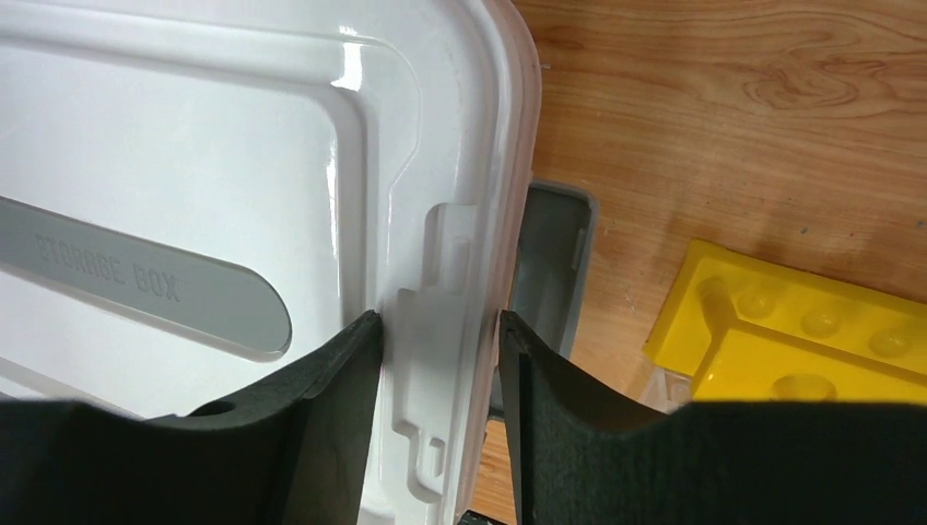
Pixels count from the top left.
left or right for the white lid at <291, 137> Answer: left
If we only count the gripper's forward direction, how far is the white lid at <291, 137> from the fingertips? Answer: around 2.7 centimeters
